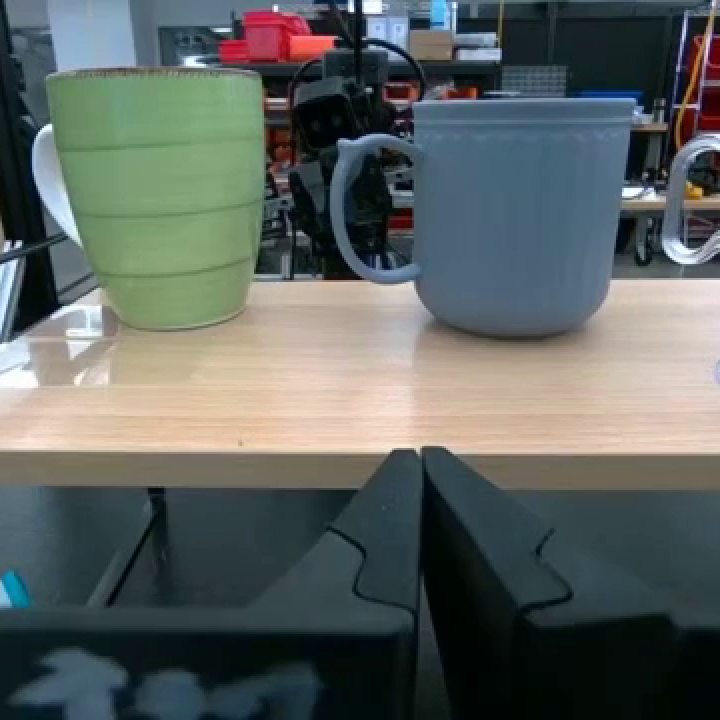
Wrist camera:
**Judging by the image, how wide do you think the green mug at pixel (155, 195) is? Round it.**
8 cm

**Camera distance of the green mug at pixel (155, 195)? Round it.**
26 cm

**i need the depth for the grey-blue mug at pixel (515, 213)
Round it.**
24 cm

